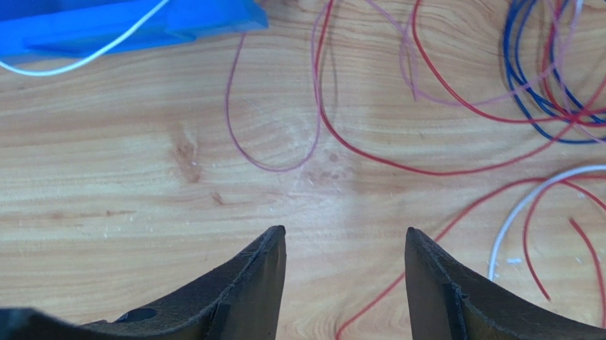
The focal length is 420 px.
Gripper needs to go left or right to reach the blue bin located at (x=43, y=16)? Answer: My answer: left.
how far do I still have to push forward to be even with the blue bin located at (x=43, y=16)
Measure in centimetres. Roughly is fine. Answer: It's 10cm.
